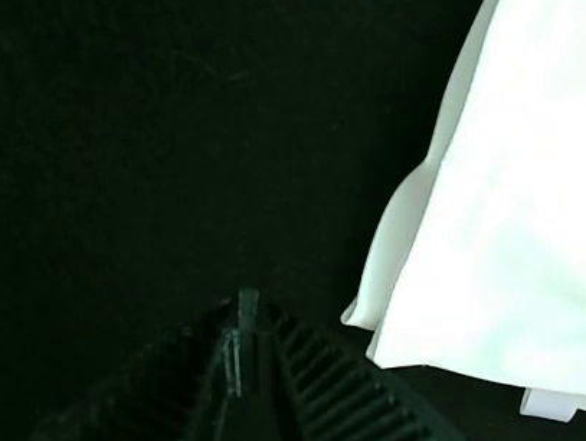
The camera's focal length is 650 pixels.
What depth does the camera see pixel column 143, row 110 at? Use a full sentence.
Seen from the camera, pixel column 143, row 110 lies at a depth of 6.6 inches.

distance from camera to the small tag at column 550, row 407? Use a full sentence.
From where the picture was taken, the small tag at column 550, row 407 is about 7.2 inches away.

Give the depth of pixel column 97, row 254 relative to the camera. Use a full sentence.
The z-distance from the camera to pixel column 97, row 254 is 6.9 inches.

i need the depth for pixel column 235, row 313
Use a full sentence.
Pixel column 235, row 313 has a depth from the camera of 4.9 inches.

